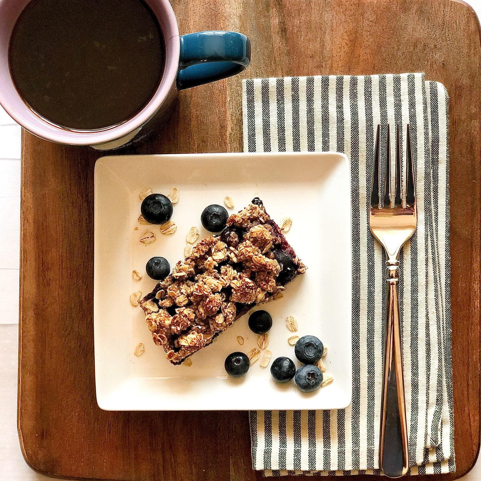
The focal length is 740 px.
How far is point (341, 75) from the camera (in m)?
0.389
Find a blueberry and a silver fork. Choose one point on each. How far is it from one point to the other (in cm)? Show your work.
Blueberry: at (285, 266), depth ≈ 37.5 cm
Silver fork: at (393, 240), depth ≈ 38.8 cm
Difference in the image plane ≈ 5.9 cm
Depth difference = 38.8 - 37.5 = 1.3 cm
Straight-line distance = √(difference in the image plane² + depth difference²) = √(5.9² + 1.3²) = 6.0 cm
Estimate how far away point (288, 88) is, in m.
0.389
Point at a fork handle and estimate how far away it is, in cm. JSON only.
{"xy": [393, 387], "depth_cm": 38.3}
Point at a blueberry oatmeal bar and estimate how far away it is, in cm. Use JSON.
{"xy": [220, 282], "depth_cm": 36.7}
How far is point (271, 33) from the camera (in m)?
0.390
